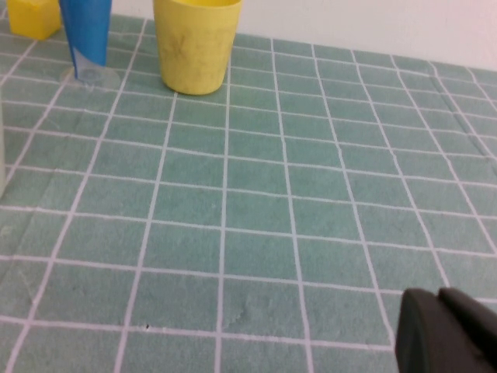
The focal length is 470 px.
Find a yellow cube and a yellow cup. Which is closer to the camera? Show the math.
Yellow cube: pixel (35, 19), depth ~ 46.6 cm
Yellow cup: pixel (196, 30), depth ~ 39.1 cm
Compare the depths: 39.1 < 46.6
Answer: yellow cup
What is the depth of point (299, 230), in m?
0.330
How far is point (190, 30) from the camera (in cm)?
39.1
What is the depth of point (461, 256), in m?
0.339
